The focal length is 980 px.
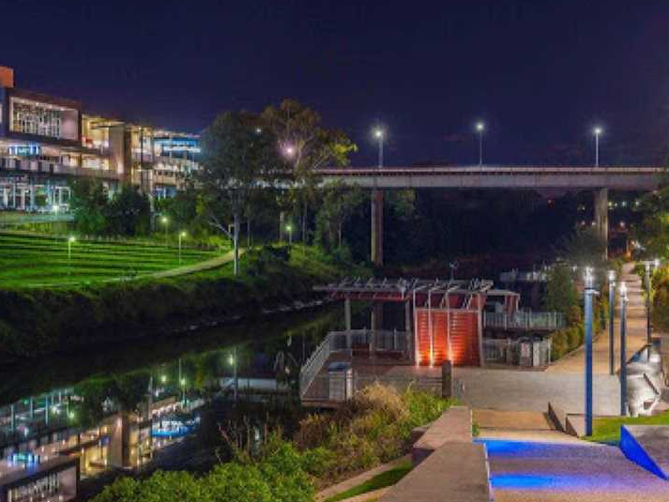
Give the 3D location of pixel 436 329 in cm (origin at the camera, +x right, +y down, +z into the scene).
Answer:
(395, 304, 3778)

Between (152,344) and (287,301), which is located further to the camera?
(287,301)

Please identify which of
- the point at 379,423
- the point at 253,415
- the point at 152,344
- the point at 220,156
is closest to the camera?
the point at 379,423

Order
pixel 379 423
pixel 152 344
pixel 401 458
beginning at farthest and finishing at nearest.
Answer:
pixel 152 344, pixel 379 423, pixel 401 458

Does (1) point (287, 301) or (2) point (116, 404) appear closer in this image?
(2) point (116, 404)

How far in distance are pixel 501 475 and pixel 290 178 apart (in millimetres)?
67742

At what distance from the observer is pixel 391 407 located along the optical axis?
20475mm

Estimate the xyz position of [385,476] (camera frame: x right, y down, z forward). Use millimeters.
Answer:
(747, 3323, 14422)

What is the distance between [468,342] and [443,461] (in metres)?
27.2

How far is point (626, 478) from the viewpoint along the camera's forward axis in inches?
467

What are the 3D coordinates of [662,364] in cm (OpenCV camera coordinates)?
(1054, 364, 3147)

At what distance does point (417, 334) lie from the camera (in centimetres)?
3761

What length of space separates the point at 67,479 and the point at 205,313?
136ft

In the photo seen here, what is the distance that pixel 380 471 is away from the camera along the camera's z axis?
15234mm

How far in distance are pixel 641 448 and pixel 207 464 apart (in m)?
12.6

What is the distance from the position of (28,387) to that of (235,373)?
8351mm

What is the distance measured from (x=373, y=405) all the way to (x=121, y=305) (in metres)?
36.1

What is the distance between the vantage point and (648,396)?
27.3m

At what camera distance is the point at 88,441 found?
2759cm

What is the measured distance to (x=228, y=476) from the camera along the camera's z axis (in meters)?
14.7

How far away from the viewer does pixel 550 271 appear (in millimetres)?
59020

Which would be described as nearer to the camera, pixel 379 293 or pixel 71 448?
pixel 71 448

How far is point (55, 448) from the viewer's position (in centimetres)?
2669
